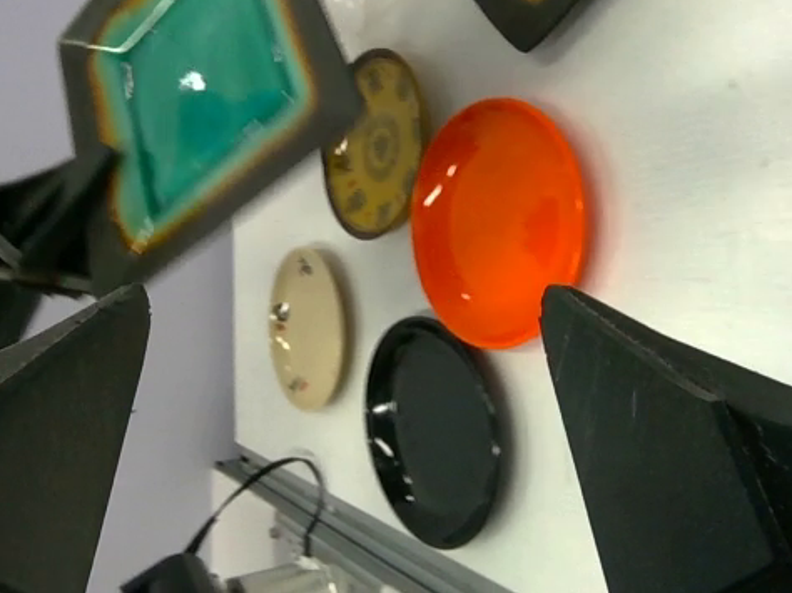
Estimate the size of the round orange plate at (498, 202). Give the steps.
Physical size ≈ 14.7 cm
Edge pixels: (484, 100), (515, 345)
Apparent size = √((515 − 484)² + (345 − 100)²) = 247 px
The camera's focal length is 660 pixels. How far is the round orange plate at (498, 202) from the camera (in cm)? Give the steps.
Distance = focal length × physical size / apparent size = 660 × 14.7 / 247 = 39.3 cm
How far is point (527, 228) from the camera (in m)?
0.381
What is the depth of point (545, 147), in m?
0.366
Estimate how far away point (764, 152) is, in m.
0.270
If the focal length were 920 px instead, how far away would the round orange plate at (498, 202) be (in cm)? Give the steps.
Distance = focal length × physical size / apparent size = 920 × 14.7 / 247 = 54.8 cm
